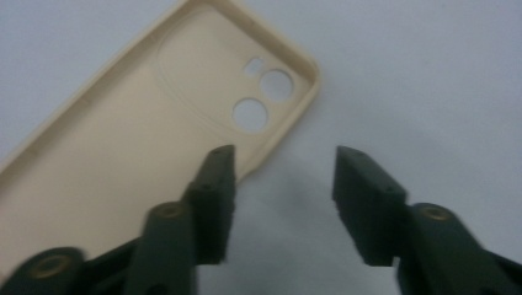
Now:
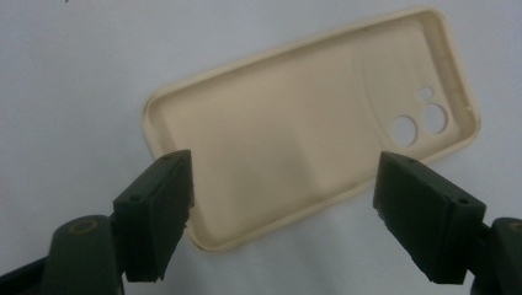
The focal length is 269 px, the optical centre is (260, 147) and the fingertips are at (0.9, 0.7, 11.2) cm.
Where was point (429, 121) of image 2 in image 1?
[273, 90]
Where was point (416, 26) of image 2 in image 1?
[207, 9]
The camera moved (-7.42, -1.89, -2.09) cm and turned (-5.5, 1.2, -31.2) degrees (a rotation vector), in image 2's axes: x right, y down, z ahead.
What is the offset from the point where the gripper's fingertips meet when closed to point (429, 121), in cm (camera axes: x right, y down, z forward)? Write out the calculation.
Match in image 1: (273, 90)
Lens distortion: small
With the camera's turn undone = (273, 90) rotated by (5.5, -1.2, 31.2) degrees = (303, 78)
Shift in x = 303 − 429 = -126 px
Pixels from centre = 303 − 260 = 43 px
Depth = (focal length × move right − pixels from centre × move ahead) ÷ shift = (269 × (-7.42) − 43 × (-2.09)) ÷ (-126) = (-1995.98 − (-89.87)) ÷ (-126) = -1906.11 ÷ (-126) = 15.1 cm
Right of the camera = (x − centre x) × depth ÷ focal length = (429 − 260) × 15.1 ÷ 269 = 9.5 cm
Down from the camera = (y − centre y) × depth ÷ focal length = (121 − 147) × 15.1 ÷ 269 = -1.5 cm
Offset = (right, down, depth) − fingertips = (9.5, -1.5, 15.1) − (0.9, 0.7, 11.2) = (8.6, -2.2, 3.9) cm
Would the fingertips close on that exact spot? no
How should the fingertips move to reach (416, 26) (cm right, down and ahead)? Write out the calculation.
Match in image 1: (207, 9)
Lens distortion: small
With the camera's turn undone = (207, 9) rotated by (5.5, -1.2, 31.2) degrees = (289, -34)
Shift in x = 289 − 416 = -127 px
Pixels from centre = 289 − 260 = 29 px
Depth = (focal length × move right − pixels from centre × move ahead) ÷ shift = (269 × (-7.42) − 29 × (-2.09)) ÷ (-127) = (-1995.98 − (-60.61)) ÷ (-127) = -1935.37 ÷ (-127) = 15.2 cm
Right of the camera ≈ 8.9 cm
Down from the camera ≈ -7.0 cm
Offset = (right, down, depth) − fingertips = (8.9, -7.0, 15.2) − (0.9, 0.7, 11.2) = (8.0, -7.7, 4.0) cm
Would the fingertips close on that exact spot? no
